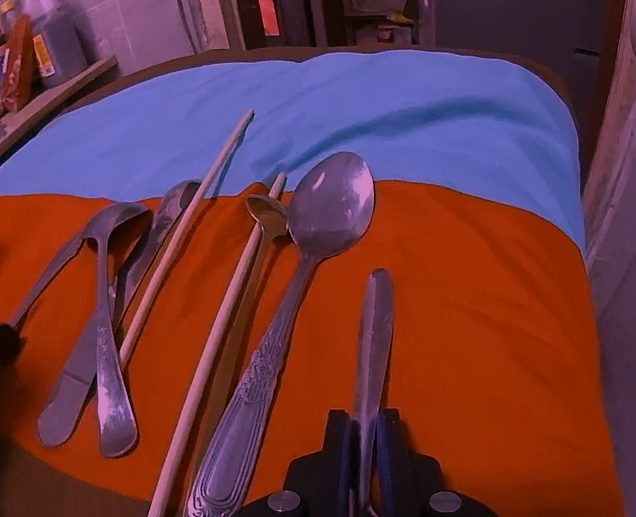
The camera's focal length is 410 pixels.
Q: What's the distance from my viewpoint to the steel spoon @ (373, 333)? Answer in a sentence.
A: I'd say 13.4 cm.
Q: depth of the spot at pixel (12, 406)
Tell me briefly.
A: Roughly 13.6 cm.
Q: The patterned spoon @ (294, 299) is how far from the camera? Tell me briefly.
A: 15.7 cm or so.
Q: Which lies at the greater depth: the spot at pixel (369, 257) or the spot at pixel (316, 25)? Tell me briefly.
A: Probably the spot at pixel (316, 25).
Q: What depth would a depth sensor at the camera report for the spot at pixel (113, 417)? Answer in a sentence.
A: It's 12.8 cm away.
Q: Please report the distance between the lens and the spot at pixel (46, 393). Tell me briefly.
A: Depth: 14.0 cm.
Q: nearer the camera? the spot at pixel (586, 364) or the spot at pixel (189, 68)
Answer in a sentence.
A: Pretty sure it's the spot at pixel (586, 364).
